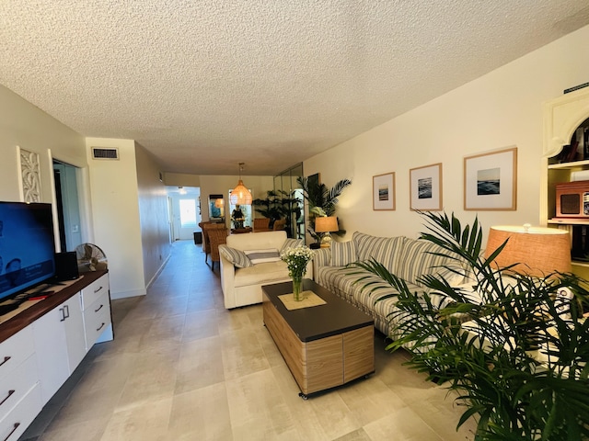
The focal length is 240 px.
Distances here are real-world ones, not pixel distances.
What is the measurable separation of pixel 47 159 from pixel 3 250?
1.56 m

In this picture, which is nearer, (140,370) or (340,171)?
(140,370)

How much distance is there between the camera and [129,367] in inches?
83.5

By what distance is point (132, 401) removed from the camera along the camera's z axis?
5.75ft

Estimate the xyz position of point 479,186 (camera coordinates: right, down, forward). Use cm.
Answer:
(181, -34, 239)

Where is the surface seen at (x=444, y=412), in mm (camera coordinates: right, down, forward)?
(965, 1244, 1572)

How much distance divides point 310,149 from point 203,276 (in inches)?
133

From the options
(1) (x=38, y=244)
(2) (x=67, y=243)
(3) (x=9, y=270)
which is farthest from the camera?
(2) (x=67, y=243)

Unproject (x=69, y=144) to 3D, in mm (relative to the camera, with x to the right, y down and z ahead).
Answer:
(-2897, -978, 3139)

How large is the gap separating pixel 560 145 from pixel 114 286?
5.23 meters

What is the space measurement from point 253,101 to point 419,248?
241 centimetres

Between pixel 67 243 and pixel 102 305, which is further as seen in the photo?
pixel 67 243

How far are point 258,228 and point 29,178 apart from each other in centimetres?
538

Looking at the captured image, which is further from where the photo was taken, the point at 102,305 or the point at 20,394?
the point at 102,305

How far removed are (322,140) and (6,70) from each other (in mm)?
3630

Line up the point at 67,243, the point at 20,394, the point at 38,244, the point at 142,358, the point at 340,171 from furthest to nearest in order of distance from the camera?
the point at 340,171
the point at 67,243
the point at 142,358
the point at 38,244
the point at 20,394

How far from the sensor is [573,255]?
1559mm

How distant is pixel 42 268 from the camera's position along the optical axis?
1.94m

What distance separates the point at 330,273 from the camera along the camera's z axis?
3.23 m

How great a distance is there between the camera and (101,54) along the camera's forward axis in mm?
1726

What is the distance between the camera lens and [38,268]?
188 centimetres

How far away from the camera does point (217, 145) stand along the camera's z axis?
4328 millimetres

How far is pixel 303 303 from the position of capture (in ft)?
7.23
